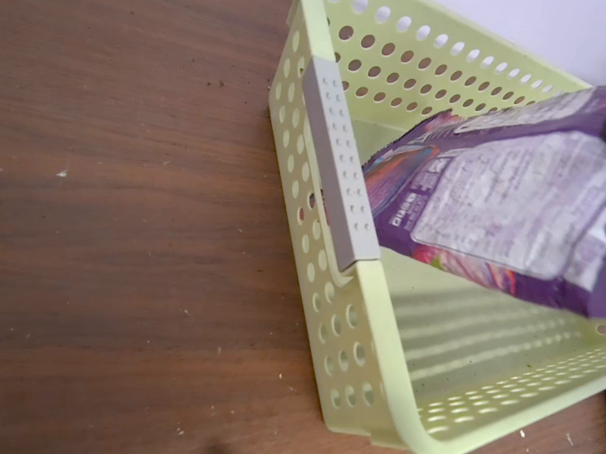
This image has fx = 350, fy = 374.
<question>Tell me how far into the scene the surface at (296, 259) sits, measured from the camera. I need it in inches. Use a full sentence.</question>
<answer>The surface at (296, 259) sits 7.8 in from the camera.</answer>
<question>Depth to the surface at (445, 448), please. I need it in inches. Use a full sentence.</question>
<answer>Looking through the camera, the surface at (445, 448) is about 3.9 in away.</answer>
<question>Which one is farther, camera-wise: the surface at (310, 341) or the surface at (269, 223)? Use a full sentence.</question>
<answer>Of the surface at (310, 341) and the surface at (269, 223), the more remote from the camera is the surface at (269, 223).</answer>
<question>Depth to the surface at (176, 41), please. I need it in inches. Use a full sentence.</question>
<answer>The surface at (176, 41) sits 9.6 in from the camera.</answer>
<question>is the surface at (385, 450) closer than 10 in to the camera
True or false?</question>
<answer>True</answer>
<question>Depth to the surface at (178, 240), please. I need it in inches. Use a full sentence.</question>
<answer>The surface at (178, 240) is at a depth of 7.5 in.</answer>
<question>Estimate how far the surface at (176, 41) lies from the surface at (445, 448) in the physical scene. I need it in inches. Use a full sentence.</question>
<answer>A straight line from the surface at (445, 448) to the surface at (176, 41) would be 9.9 in long.</answer>
